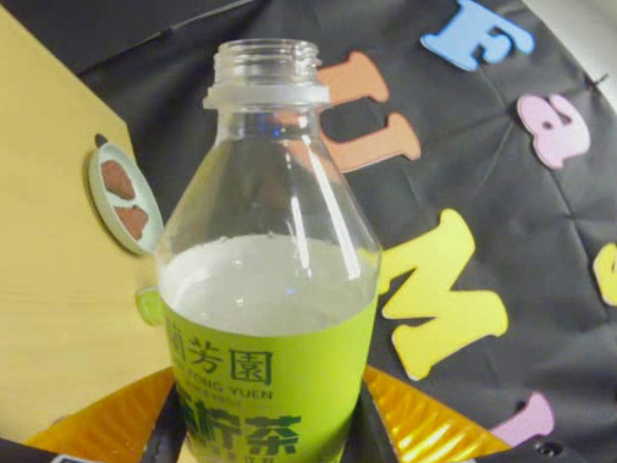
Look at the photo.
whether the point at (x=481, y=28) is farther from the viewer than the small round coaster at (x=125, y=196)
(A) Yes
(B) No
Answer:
A
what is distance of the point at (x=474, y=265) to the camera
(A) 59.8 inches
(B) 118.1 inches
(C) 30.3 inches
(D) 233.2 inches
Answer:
C
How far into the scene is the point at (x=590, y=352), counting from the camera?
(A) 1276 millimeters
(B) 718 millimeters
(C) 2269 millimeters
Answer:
B
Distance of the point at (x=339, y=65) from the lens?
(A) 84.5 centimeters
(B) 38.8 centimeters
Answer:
A
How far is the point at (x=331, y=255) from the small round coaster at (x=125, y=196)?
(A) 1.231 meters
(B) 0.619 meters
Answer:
B
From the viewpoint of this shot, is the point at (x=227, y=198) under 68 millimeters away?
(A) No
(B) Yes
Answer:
A
